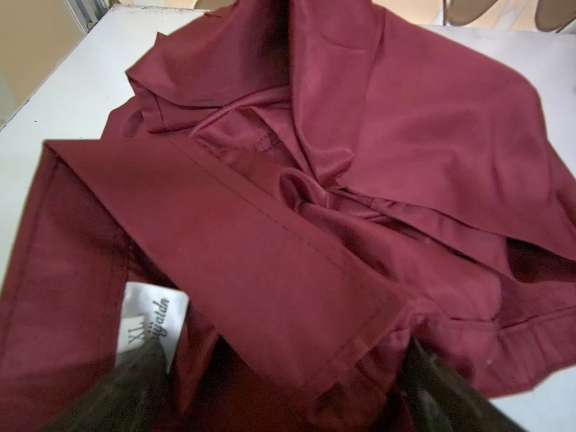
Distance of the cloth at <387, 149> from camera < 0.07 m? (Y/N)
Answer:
N
